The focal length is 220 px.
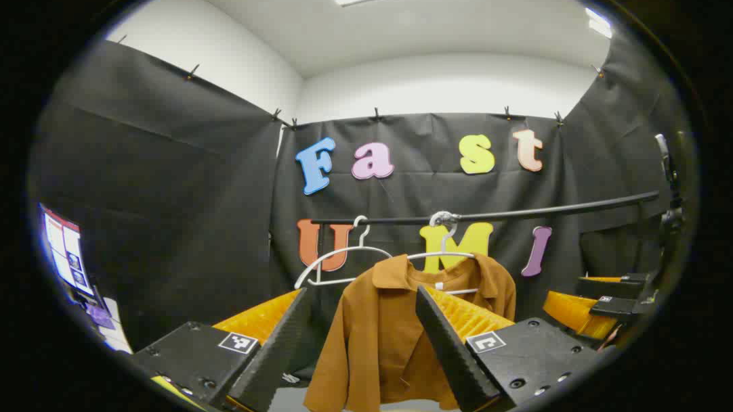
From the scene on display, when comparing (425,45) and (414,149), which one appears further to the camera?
(425,45)

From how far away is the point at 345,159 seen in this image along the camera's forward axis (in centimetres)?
109.3

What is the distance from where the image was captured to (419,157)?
0.980 metres

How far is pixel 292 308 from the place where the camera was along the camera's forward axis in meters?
0.113

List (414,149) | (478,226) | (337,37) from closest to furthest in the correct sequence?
(478,226)
(414,149)
(337,37)

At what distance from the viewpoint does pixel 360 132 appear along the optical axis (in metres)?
1.123

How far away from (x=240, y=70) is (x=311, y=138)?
49.44 inches

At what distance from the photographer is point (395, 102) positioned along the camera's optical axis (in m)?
1.638

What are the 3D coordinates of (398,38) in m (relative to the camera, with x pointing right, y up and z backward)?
(0.329, 1.949, -1.539)

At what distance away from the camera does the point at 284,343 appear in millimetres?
85

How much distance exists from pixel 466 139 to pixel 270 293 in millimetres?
1337

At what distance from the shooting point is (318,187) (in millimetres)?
1082

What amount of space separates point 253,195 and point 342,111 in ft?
4.269

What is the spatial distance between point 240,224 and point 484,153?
1208mm

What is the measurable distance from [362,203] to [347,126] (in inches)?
21.12

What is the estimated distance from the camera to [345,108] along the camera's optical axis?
180.3 centimetres

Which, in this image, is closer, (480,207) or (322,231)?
(322,231)

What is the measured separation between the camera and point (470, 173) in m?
0.880

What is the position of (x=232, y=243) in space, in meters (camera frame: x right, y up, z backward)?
(-0.607, -0.204, -0.825)

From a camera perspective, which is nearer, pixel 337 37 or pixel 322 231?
pixel 322 231

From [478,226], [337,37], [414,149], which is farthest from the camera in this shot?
[337,37]

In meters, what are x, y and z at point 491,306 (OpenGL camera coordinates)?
(0.231, -0.216, -0.310)

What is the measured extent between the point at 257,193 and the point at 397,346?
0.989 meters
